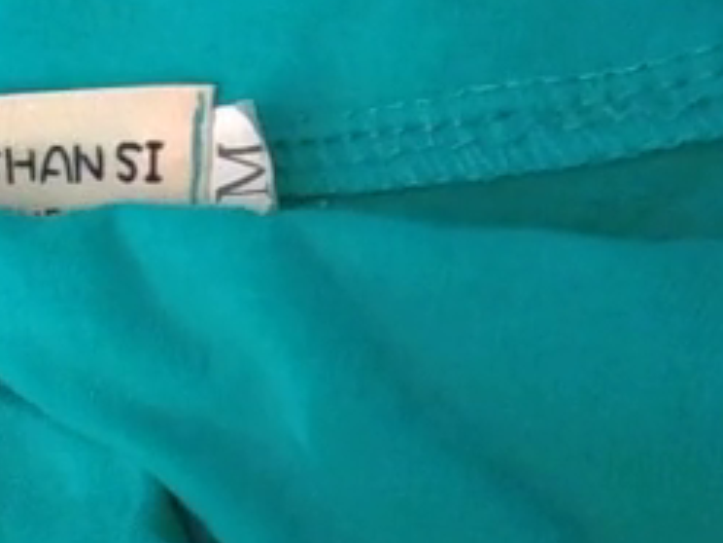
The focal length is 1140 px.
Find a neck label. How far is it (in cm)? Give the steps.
Pixel: (71, 153)
Opposite edges: (74, 92), (76, 209)
Size in pixels = √((76 − 74)² + (209 − 92)²) = 117 px
Physical size ≈ 1.1 cm
Distance = focal length × physical size / size in pixels = 1140 × 1.1 / 117 = 10.7 cm
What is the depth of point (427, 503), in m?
0.084
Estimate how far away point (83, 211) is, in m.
0.102
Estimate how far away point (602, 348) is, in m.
0.078
